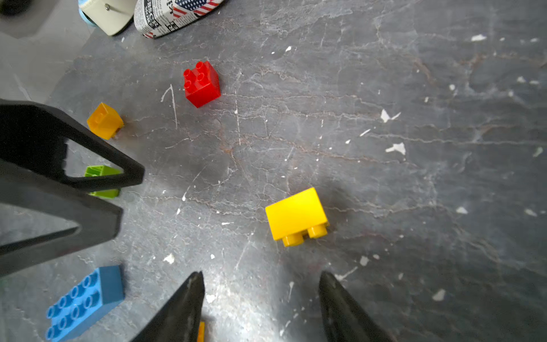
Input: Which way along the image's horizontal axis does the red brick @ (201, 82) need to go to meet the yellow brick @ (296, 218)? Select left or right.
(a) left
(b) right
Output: b
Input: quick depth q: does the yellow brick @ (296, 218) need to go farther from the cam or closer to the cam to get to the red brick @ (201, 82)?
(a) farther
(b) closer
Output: a
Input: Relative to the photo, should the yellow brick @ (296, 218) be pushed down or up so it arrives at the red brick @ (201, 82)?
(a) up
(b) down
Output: a
